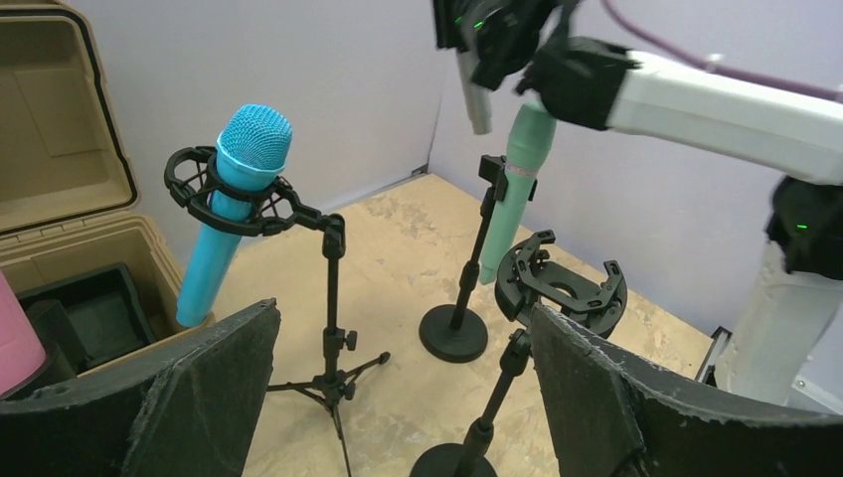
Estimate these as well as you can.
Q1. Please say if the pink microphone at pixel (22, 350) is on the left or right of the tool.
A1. left

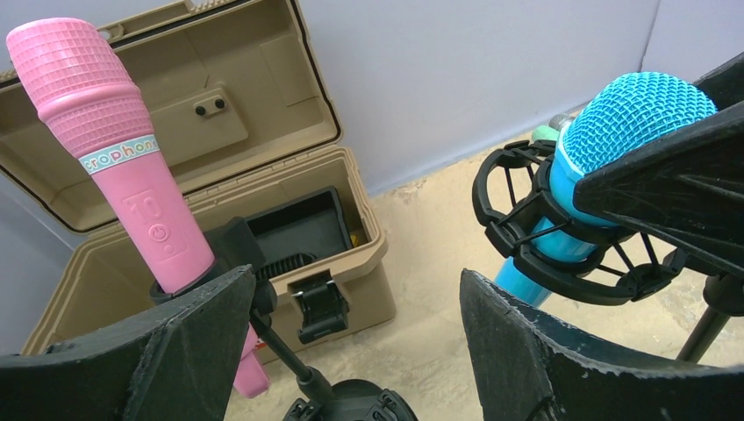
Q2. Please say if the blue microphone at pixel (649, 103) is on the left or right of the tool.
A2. right

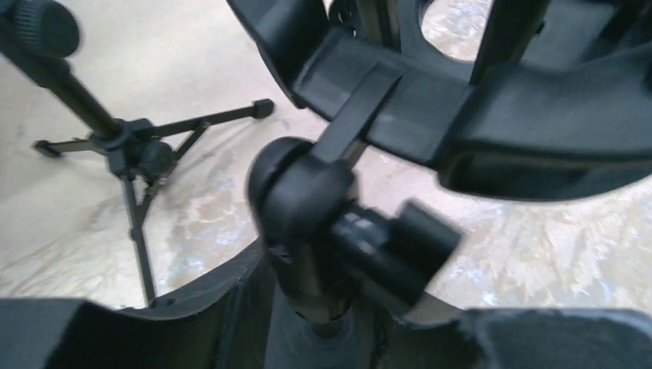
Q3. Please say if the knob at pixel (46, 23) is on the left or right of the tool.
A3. left

